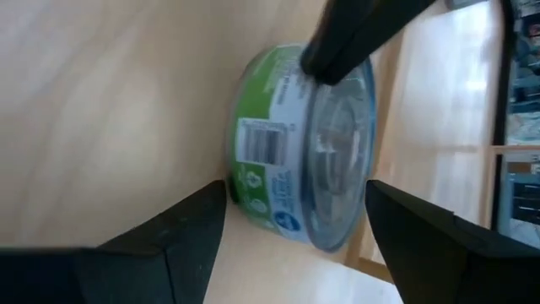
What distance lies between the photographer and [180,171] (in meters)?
0.108

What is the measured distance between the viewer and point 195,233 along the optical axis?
7.5cm

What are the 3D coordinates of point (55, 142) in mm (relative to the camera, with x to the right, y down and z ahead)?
(-64, -3, 82)

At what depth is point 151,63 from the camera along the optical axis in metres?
0.101

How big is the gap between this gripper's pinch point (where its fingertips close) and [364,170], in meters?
0.035

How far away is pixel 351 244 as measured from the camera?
0.187 m

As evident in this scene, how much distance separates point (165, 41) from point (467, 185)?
432 millimetres

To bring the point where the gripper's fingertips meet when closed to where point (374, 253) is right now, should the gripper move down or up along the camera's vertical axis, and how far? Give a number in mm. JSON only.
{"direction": "down", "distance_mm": 56}

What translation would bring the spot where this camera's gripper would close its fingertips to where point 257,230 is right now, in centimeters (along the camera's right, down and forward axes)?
(-1.6, 1.9, 2.5)

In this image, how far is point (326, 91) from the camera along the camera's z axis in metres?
0.090

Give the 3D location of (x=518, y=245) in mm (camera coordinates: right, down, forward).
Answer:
(55, 20, 60)

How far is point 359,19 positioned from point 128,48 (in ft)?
0.250

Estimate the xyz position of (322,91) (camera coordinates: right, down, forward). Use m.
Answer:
(0.017, -0.020, 0.088)

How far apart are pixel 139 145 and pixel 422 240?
0.095 m

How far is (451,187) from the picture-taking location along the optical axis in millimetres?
337

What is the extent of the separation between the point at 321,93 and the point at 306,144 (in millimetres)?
18

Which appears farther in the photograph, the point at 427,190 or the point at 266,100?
the point at 427,190

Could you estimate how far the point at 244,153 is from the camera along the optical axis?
0.314ft

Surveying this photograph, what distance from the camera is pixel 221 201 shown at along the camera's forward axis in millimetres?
98

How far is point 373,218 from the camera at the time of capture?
102mm

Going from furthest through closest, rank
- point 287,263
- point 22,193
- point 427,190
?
point 427,190 > point 287,263 > point 22,193

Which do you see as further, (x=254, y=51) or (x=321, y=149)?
(x=254, y=51)

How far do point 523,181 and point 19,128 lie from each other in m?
3.670

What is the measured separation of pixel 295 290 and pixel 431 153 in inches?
8.77

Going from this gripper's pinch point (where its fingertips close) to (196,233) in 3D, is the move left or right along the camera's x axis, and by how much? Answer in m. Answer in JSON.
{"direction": "left", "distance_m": 0.031}

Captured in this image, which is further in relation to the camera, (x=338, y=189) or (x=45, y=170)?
(x=338, y=189)

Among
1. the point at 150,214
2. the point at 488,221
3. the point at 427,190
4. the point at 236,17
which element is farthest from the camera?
the point at 488,221
